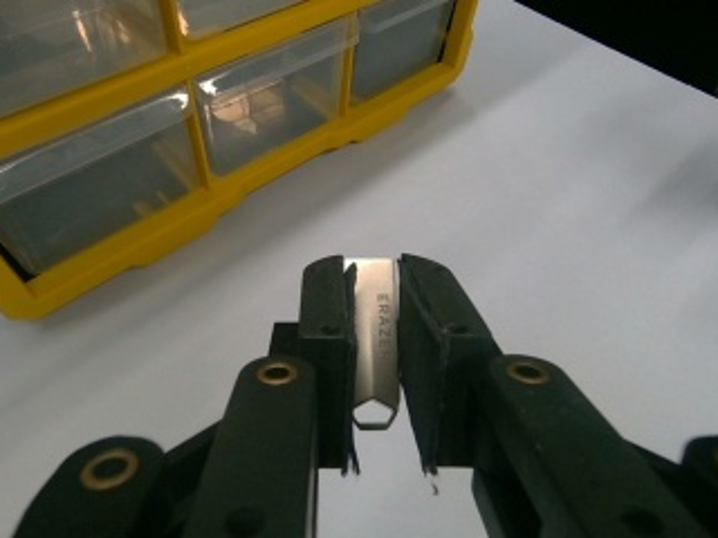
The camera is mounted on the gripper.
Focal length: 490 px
| small silver metal blade in view | yes |
| z offset the spot at pixel (490, 119) from the spot at pixel (393, 30) | 0.073 metres |
| the spot at pixel (710, 279) z-depth | 0.346 metres |
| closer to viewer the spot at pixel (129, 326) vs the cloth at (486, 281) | can't see any cloth |
